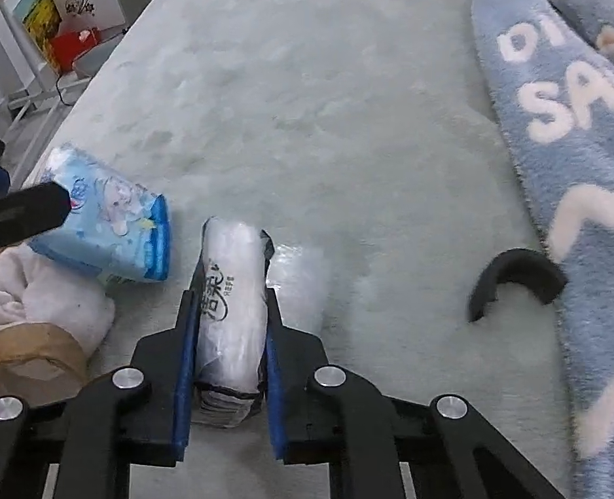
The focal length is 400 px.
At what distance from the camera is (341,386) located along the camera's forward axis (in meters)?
0.080

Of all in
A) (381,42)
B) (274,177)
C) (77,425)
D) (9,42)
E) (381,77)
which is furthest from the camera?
(9,42)

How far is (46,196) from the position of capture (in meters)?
0.122

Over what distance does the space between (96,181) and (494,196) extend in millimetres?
211

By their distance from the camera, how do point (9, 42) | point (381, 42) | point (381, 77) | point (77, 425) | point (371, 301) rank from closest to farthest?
point (77, 425), point (371, 301), point (381, 77), point (381, 42), point (9, 42)

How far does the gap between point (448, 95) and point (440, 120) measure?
2.9 centimetres

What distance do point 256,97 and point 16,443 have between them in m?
0.278

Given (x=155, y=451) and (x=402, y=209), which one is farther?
(x=402, y=209)

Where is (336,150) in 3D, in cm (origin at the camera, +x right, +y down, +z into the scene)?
(1.9, -6.0, 24.2)

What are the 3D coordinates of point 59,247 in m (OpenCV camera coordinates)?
(-0.105, 0.002, 0.149)

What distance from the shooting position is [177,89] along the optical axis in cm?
30.9

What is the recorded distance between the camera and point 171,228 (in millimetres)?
216

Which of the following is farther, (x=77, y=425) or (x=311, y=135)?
(x=311, y=135)

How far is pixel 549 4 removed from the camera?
0.817ft

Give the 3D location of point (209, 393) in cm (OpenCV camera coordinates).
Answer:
(-2.4, 3.8, 9.9)

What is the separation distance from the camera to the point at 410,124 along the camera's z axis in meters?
0.250

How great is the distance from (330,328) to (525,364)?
0.092 metres

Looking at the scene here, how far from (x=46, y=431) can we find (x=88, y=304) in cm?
11.2

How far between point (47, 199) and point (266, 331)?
3.62 inches

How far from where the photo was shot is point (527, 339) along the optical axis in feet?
0.528

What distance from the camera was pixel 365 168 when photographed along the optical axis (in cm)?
23.0

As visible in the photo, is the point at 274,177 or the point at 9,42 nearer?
the point at 274,177

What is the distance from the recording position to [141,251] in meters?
0.179
